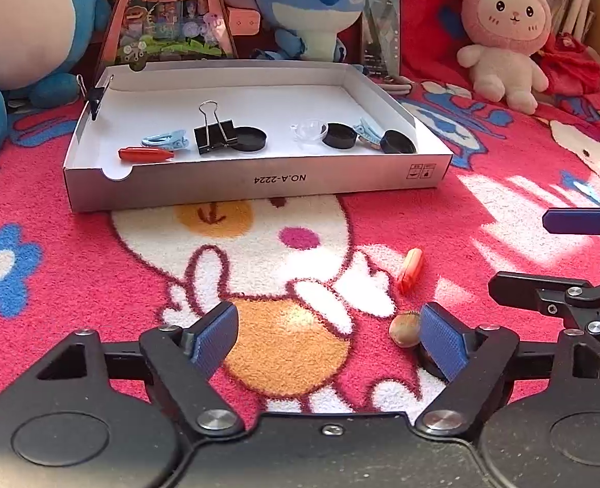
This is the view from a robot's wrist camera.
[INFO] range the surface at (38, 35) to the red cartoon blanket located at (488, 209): 47.5 cm
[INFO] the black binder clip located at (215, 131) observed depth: 30.5 cm
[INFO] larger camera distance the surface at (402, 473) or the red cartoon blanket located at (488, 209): the red cartoon blanket located at (488, 209)
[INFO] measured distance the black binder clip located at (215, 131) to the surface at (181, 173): 8.2 cm
